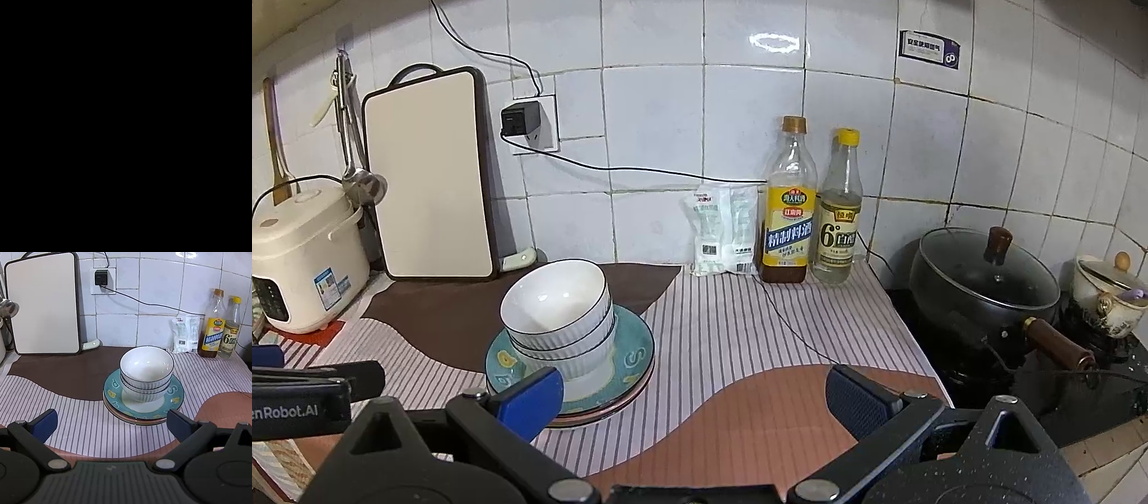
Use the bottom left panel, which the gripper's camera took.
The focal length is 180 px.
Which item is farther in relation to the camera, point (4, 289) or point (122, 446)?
point (4, 289)

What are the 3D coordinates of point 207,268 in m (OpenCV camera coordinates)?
(0.298, -0.379, 0.519)

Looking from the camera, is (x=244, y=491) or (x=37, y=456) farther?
(x=37, y=456)

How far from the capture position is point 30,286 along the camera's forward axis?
50.9 centimetres

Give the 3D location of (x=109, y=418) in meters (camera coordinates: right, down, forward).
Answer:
(-0.040, 0.098, 0.437)

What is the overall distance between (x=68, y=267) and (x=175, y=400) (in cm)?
51.3

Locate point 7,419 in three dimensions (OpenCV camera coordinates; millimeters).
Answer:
(-309, 115, 402)

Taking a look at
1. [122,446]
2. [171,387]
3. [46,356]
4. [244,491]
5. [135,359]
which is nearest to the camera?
[244,491]

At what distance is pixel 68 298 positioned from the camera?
54.6 cm

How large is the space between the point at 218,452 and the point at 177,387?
1.378 feet

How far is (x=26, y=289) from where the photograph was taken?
514 mm

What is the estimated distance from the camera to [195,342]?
658 millimetres

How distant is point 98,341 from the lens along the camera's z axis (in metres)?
0.659

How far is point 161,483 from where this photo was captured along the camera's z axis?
53 mm

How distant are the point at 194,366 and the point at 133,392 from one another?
1.058ft

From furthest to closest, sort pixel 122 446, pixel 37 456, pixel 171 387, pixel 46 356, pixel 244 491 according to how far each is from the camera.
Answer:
pixel 46 356 > pixel 171 387 > pixel 122 446 > pixel 37 456 > pixel 244 491

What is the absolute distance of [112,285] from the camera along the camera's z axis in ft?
1.844

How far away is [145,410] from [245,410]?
0.314 metres

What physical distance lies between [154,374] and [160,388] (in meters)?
0.046

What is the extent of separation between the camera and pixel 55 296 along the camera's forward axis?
1.759 feet

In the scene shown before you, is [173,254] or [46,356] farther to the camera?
[46,356]

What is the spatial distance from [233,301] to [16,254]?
818 millimetres

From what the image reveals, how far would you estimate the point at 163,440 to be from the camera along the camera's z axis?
395mm
